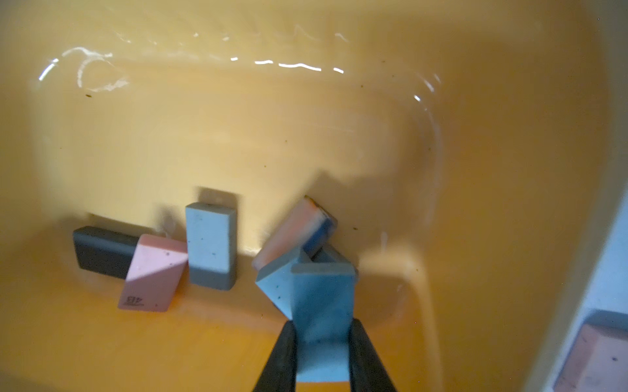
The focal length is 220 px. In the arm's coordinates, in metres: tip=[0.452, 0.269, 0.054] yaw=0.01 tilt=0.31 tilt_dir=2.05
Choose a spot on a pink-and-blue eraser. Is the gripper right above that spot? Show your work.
Pink-and-blue eraser: at (295, 231)
Going straight down, the gripper lands at: (317, 327)
Error right in the picture ≈ -0.014 m
Error up in the picture ≈ 0.034 m
Picture right, in the arm's axes = (cos(yaw), sin(yaw)) = (cos(0.01), sin(0.01)) = (1.000, 0.010)
Picture up, in the arm's axes = (-sin(yaw), cos(yaw)) = (-0.010, 1.000)
Move = error right × picture right + error up × picture up = -0.014 × (1.000, 0.010) + 0.034 × (-0.010, 1.000) = (-0.014, 0.034) m
Target = tip + move = (0.452, 0.269) + (-0.014, 0.034) = (0.438, 0.303) m
Distance to move = √((-0.014)² + 0.034²) = 0.037 m
Lined up (within 0.02 m)? 0.037 ≥ 0.02, so no
